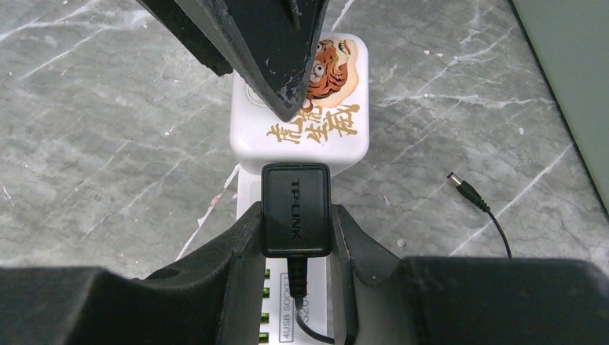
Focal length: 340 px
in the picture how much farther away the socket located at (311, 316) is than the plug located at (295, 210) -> 5.7 cm
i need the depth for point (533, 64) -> 26.5 cm
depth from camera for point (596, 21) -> 20.2 cm
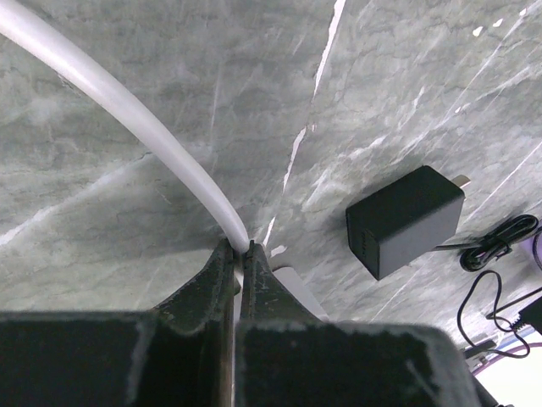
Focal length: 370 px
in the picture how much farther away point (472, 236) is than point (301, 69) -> 15.2 cm
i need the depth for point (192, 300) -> 8.5 cm
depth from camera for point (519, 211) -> 28.4 cm
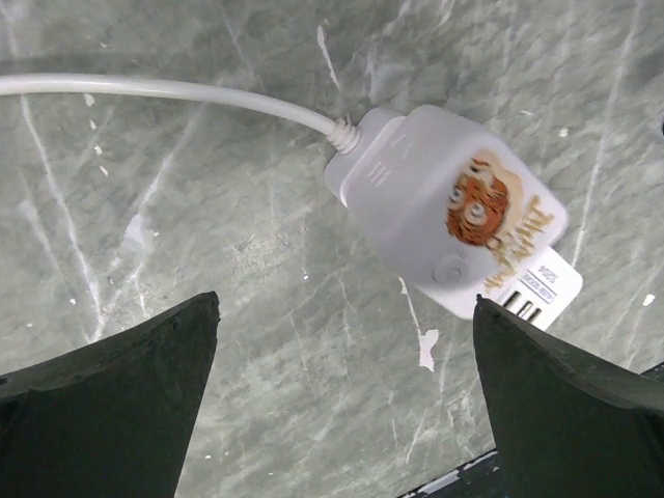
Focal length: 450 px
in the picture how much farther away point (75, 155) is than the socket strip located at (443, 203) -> 5.6 cm
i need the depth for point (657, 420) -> 5.3 cm
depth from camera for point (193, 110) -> 20.1 cm
